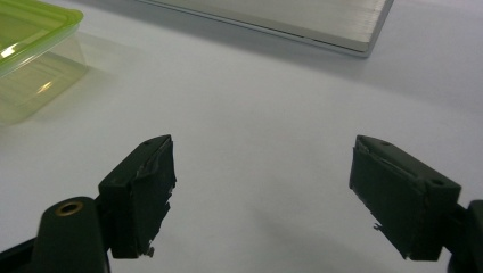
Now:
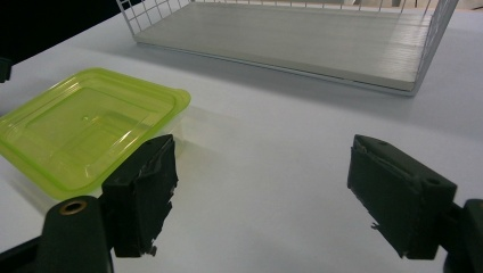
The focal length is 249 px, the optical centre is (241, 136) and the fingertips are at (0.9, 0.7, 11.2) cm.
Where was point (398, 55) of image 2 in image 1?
[356, 16]
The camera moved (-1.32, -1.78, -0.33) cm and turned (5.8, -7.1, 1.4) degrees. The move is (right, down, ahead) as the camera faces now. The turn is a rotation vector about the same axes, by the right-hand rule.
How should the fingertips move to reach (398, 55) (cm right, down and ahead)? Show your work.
Match in image 1: (356, 16)
Lens distortion: small
Without the rotation = (356, 16) rotated by (-5.8, 7.1, -1.4) degrees = (387, 36)
Disparity in y = 36 − 55 = -19 px
Pixels from centre = 36 − 136 = -100 px
Depth = (focal length × move down − pixels from centre × move ahead) / disparity = (249 × (-1.78) − (-100) × (-0.33)) / (-19) = (-443.22 − 33) / (-19) = -476.22 / (-19) = 25.1 cm
Right of the camera ≈ 16.0 cm
Down from the camera ≈ -8.3 cm
From the fingertips = (right, down, depth) − fingertips = (16.0, -8.3, 25.1) − (0.9, 0.7, 11.2) = (15.1, -9.0, 13.9) cm
Would the fingertips close on that exact spot? no
